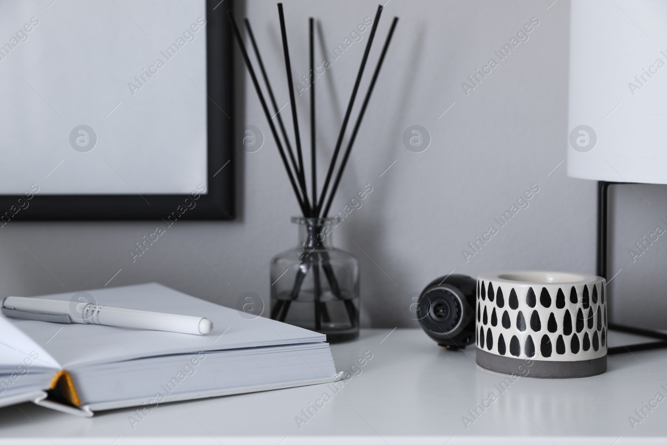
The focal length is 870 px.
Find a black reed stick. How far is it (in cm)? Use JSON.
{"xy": [313, 174], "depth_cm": 72.9}
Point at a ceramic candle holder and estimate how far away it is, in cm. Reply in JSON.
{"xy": [542, 324], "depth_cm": 59.5}
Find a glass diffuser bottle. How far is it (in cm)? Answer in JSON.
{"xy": [316, 283], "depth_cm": 70.7}
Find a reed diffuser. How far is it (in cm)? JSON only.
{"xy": [314, 260], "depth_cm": 70.8}
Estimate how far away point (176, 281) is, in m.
0.778
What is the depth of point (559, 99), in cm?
76.5
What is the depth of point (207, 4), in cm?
75.1
